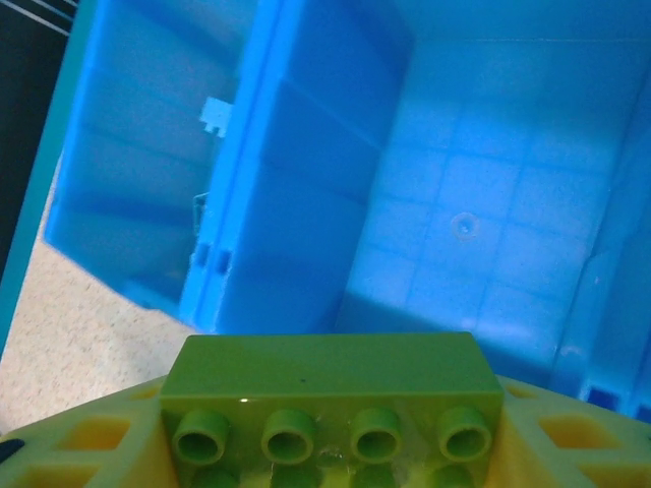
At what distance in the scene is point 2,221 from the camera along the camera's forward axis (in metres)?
0.52

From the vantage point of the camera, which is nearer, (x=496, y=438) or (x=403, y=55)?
(x=496, y=438)

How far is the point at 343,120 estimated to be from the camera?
21.0 cm

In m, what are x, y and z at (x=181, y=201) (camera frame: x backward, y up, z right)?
(-0.318, 0.037, -0.116)

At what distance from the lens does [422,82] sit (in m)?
0.25

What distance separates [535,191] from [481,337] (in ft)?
0.28

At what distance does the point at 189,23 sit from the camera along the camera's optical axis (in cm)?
28.4

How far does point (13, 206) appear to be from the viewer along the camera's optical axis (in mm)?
521

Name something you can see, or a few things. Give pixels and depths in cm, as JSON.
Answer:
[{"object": "green brick", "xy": [331, 381], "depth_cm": 7.2}]

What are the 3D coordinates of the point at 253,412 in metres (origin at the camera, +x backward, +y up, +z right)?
(-0.070, -0.029, -0.013)

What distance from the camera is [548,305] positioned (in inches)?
8.10

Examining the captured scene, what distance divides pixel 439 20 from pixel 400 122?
2.38 inches

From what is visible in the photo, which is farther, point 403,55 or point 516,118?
point 403,55

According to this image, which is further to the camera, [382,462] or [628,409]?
[628,409]

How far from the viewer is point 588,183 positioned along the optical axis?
202 mm

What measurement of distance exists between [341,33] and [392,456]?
18.4cm

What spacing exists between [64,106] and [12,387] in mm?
348

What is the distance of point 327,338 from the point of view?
8.3 centimetres
